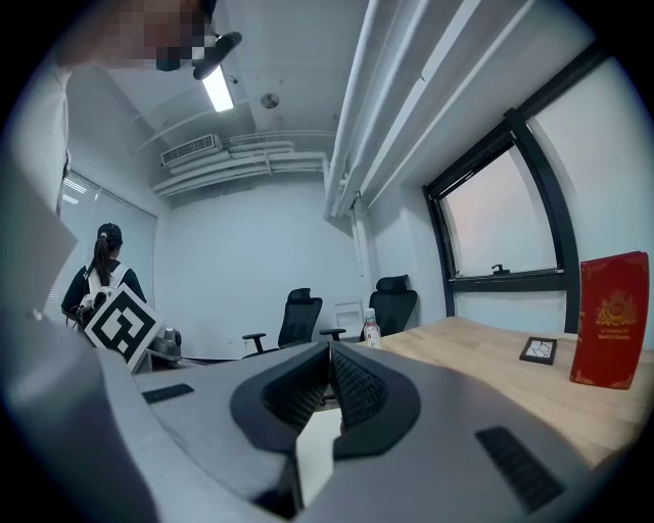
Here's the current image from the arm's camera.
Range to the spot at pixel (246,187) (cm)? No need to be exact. 220 cm
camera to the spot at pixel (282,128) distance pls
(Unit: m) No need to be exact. 1.83 m
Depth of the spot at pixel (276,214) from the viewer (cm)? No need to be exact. 219 cm
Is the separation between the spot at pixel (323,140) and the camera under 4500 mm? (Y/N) Y
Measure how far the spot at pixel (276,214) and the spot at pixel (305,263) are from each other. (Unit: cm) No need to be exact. 87 cm
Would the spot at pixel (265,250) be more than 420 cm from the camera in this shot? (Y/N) N
